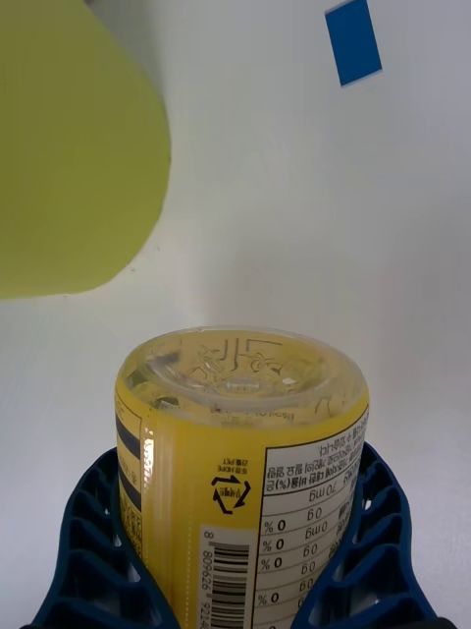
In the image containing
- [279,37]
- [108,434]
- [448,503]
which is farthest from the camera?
[108,434]

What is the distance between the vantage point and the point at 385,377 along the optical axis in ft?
0.60

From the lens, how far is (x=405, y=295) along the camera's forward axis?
7.05 inches

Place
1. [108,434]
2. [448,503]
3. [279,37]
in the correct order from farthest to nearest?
[108,434], [279,37], [448,503]

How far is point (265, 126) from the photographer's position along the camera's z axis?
20.3 cm

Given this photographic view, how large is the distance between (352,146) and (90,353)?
0.20 m

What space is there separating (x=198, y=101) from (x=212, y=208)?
0.06 meters

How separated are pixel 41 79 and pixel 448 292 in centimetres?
18.4

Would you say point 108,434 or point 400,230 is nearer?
point 400,230

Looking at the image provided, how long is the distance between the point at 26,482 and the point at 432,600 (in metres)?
0.26

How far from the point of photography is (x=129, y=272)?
0.784 ft

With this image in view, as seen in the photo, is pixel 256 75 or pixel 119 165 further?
pixel 256 75

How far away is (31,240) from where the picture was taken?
0.524 ft

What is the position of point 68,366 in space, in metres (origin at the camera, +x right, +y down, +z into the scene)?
(-0.110, 0.033, 0.259)

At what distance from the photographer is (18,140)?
0.13 meters

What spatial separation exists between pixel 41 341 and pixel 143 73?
18.4 centimetres

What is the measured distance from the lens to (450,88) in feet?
0.56

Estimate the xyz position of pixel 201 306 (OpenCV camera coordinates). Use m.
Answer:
(-0.017, -0.006, 0.220)

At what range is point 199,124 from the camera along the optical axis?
0.22 meters

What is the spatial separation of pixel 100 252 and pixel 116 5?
164mm

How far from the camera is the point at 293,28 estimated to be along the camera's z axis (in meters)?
0.20

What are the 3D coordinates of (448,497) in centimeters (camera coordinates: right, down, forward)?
(9.9, 8.2, 17.4)
